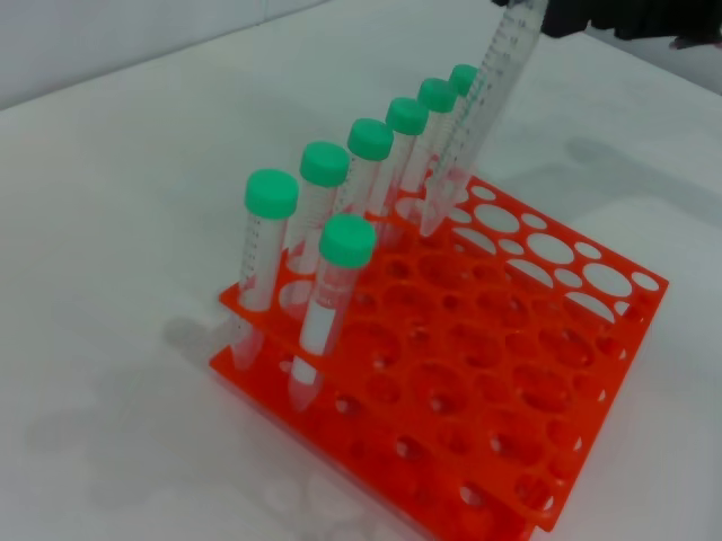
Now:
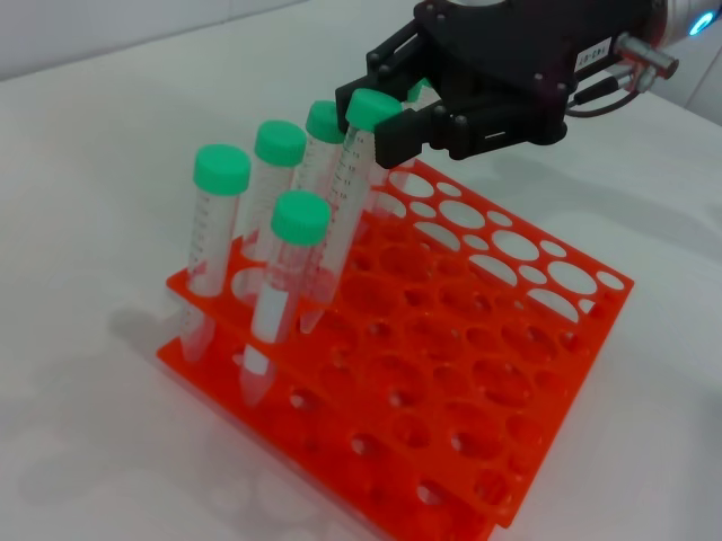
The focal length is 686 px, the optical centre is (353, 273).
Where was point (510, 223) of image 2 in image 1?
[545, 226]
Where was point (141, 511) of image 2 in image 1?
[201, 513]
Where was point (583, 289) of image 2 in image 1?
[619, 291]
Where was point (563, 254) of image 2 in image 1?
[598, 255]
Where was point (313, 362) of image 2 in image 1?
[358, 372]
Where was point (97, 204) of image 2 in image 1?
[146, 216]
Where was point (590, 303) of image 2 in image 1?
[625, 305]
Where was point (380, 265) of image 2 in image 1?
[419, 273]
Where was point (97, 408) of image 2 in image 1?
[156, 415]
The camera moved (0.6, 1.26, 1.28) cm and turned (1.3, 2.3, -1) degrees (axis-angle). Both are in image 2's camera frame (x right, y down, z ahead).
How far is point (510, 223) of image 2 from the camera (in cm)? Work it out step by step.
Match in image 1: (545, 226)
Lens distortion: small
Corrected for the turn = (545, 226) rotated by (-1.3, -2.3, 1) degrees = (516, 245)
Shift in y = 245 − 223 = 22 px
Pixels from centre = 245 − 273 = -28 px
Depth = (focal length × move down − pixels from centre × move ahead) ÷ shift = (686 × 1.26 − (-28) × 1.28) ÷ 22 = (864.36 − (-35.84)) ÷ 22 = 900.2 ÷ 22 = 40.9 cm
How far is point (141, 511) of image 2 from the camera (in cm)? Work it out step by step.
Match in image 1: (201, 513)
Lens distortion: small
Corrected for the turn = (201, 513) rotated by (-1.3, -2.3, 1) degrees = (166, 530)
Shift in x = 166 − 141 = 25 px
Pixels from centre = 166 − 353 = -187 px
Depth = (focal length × move right − pixels from centre × move ahead) ÷ shift = (686 × 0.6 − (-187) × 1.28) ÷ 25 = (411.6 − (-239.36)) ÷ 25 = 650.96 ÷ 25 = 26.0 cm
